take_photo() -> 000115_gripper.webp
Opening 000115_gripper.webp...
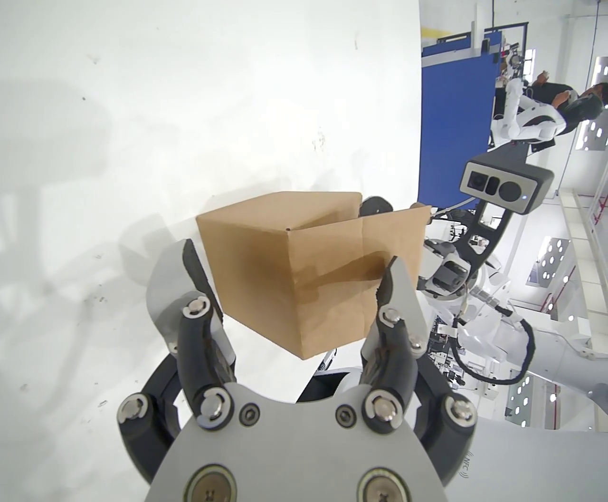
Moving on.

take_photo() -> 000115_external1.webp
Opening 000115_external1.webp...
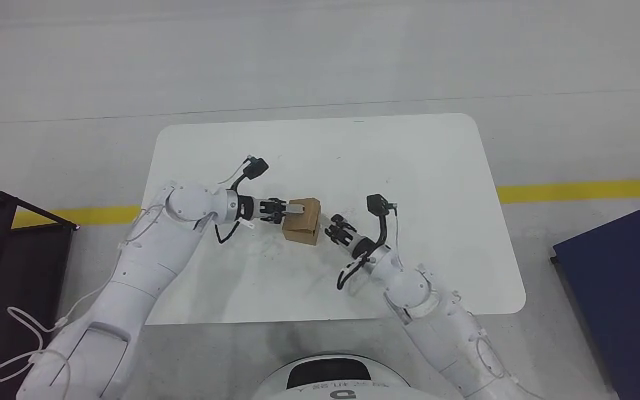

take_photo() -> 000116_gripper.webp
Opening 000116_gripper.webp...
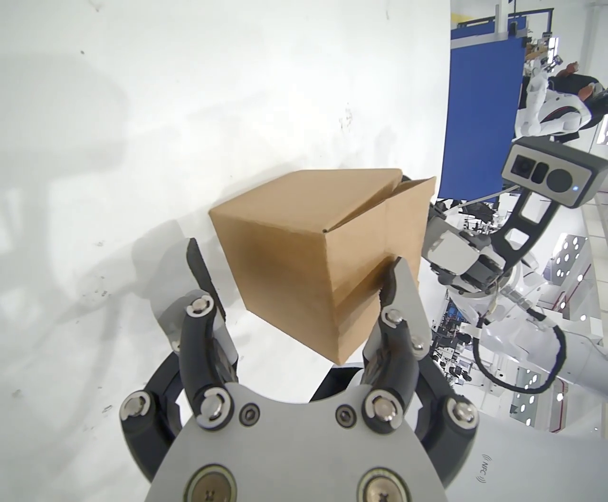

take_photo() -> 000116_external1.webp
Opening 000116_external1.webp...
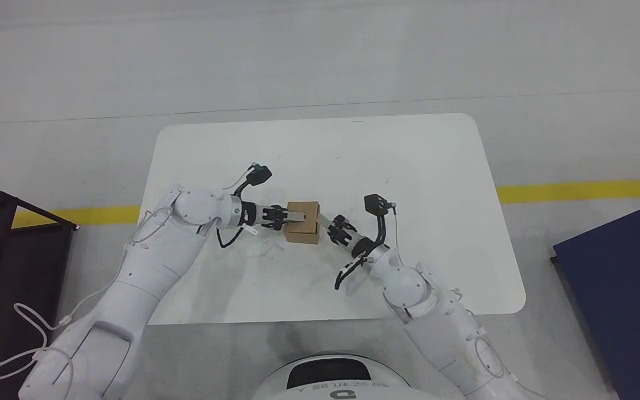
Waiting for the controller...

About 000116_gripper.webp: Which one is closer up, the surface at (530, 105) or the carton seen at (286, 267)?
The carton seen at (286, 267)

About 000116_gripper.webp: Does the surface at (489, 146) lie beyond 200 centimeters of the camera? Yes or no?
No

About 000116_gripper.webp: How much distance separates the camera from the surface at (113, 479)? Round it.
Around 12 centimeters

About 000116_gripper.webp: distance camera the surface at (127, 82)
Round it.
Around 9 centimeters

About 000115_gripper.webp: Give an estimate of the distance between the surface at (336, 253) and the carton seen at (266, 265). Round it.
Around 4 centimeters

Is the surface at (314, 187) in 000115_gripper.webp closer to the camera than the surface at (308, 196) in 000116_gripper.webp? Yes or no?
No

